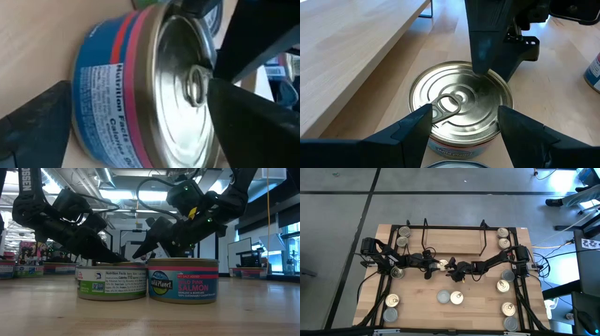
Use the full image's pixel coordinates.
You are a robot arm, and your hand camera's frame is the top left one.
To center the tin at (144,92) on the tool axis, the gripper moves 3 mm to the right and 3 mm up.
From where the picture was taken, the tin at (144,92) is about 106 mm away.
